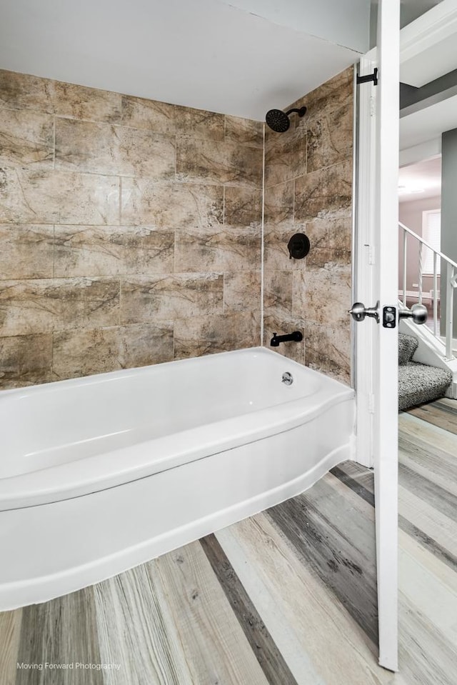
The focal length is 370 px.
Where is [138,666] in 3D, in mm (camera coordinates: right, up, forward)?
(-256, -924, 1062)

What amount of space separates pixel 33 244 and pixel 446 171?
14.2 ft

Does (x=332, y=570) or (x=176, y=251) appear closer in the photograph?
(x=332, y=570)

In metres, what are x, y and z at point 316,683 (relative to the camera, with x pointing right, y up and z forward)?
(0.24, -0.93, 1.01)

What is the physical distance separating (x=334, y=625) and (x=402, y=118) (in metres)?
4.01

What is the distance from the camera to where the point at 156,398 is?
2.35 m

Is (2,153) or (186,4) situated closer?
(186,4)

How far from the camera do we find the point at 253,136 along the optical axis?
266cm

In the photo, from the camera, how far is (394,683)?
101 cm

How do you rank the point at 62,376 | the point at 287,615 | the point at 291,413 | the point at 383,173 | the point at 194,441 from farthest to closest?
the point at 62,376
the point at 291,413
the point at 194,441
the point at 287,615
the point at 383,173

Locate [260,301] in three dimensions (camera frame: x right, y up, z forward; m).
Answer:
(0.25, 0.31, 2.87)

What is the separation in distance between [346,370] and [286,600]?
1224 mm

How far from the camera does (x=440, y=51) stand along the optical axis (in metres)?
2.12

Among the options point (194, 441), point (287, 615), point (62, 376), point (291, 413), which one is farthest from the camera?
point (62, 376)

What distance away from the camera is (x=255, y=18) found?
5.20 feet

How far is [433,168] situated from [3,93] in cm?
565

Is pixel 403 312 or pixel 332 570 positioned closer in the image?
pixel 403 312

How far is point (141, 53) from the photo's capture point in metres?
1.82

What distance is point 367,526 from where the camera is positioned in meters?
1.61

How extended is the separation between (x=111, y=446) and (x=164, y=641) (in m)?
1.16

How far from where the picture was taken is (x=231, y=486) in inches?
63.4

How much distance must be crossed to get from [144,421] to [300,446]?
3.25 ft

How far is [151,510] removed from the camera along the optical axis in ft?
4.66
